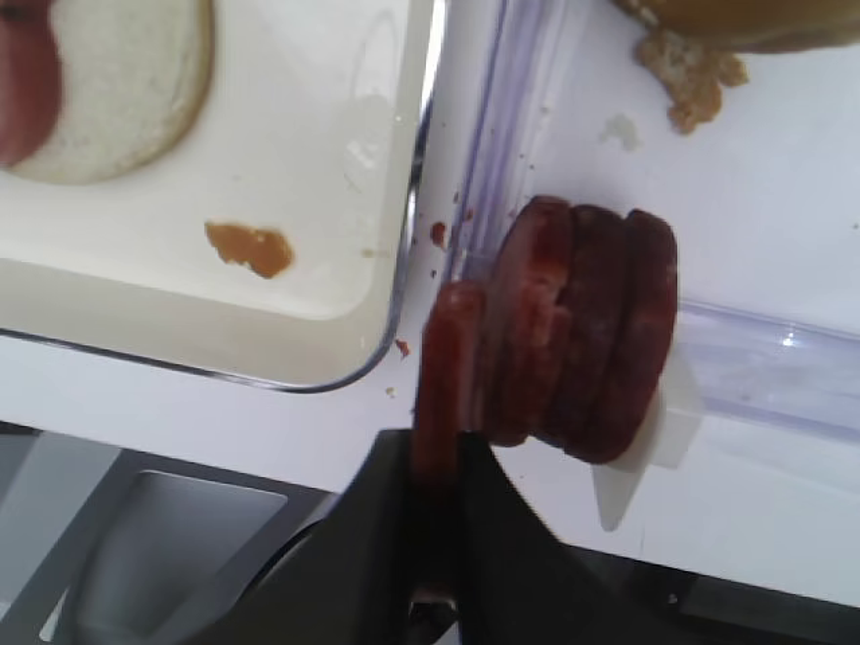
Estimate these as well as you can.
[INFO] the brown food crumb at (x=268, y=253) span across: 1.2 cm.
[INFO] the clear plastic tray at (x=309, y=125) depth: 17.3 cm.
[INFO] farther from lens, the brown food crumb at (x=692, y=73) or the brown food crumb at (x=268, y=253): The brown food crumb at (x=268, y=253).
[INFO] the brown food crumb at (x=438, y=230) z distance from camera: 18.6 cm.
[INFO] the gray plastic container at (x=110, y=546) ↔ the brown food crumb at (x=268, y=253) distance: 32.4 cm.
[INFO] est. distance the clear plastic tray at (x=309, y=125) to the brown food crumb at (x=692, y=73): 9.6 cm.
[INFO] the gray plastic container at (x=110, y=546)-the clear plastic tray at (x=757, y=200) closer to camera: The clear plastic tray.
